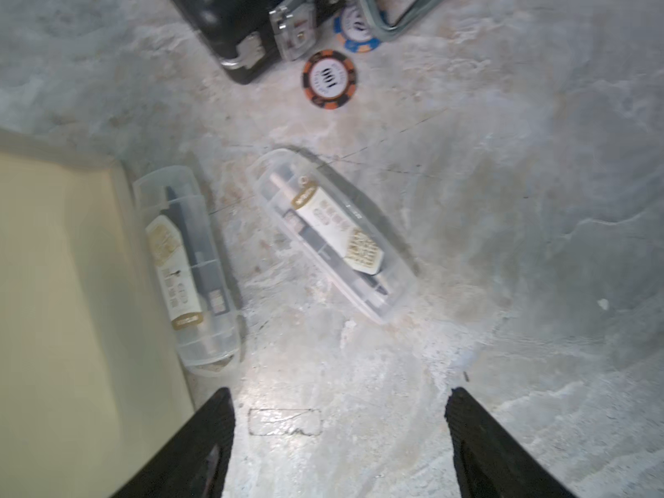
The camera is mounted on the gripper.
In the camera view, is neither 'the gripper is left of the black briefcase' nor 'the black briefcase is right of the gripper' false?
no
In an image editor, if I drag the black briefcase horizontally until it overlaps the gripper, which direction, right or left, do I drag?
right
